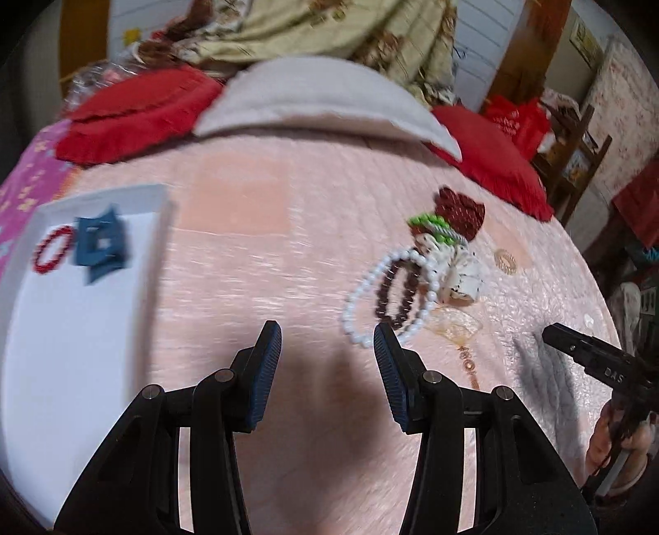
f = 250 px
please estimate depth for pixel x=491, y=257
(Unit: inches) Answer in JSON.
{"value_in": 11.3}
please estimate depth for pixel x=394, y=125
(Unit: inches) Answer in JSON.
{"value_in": 12.7}
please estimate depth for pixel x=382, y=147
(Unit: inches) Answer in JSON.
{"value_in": 15.3}
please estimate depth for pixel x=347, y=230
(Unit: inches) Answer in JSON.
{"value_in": 9.9}
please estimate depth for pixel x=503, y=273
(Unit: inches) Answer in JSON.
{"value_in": 10.8}
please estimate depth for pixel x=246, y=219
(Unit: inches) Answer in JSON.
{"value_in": 9.2}
